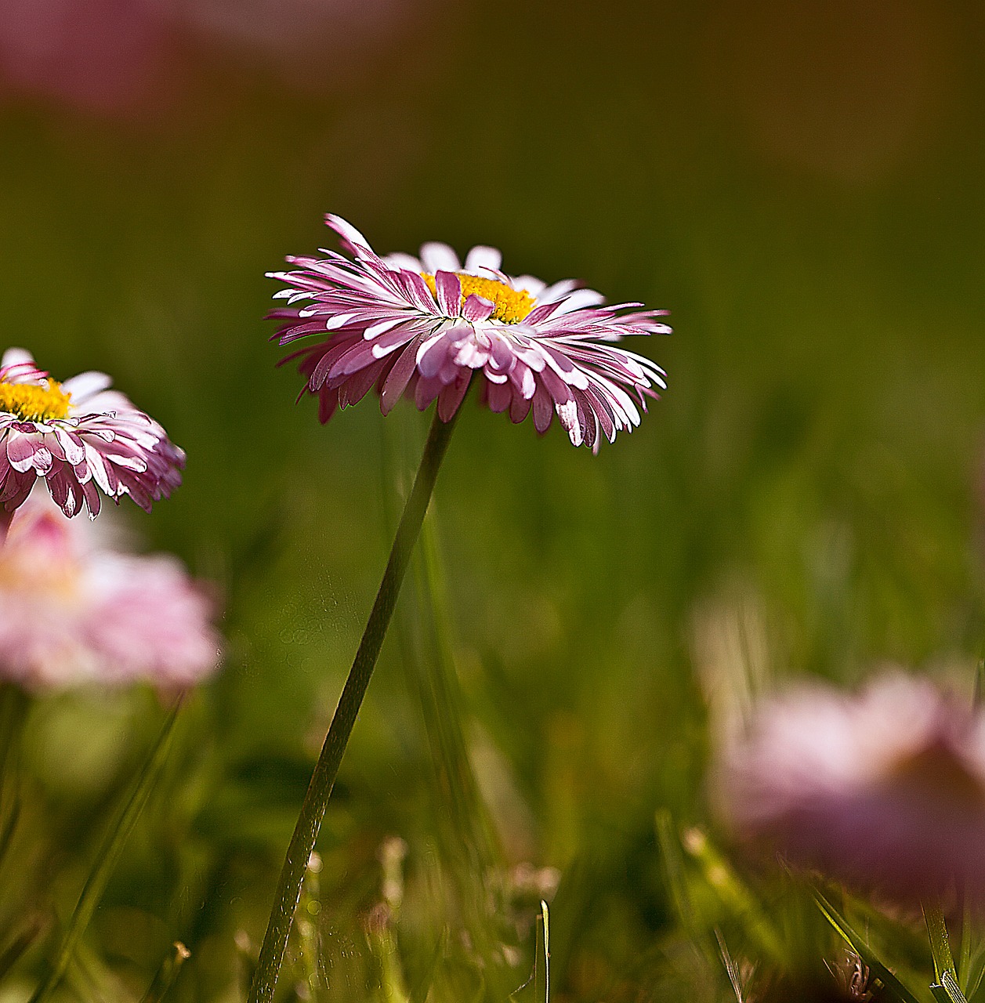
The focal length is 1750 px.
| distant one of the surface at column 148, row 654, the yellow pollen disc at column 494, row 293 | The surface at column 148, row 654. |
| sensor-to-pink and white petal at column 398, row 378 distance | 14.5 cm. |
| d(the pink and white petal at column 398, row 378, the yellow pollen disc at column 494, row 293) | 1.6 cm. |
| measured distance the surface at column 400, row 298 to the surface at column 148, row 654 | 7.5 cm. |
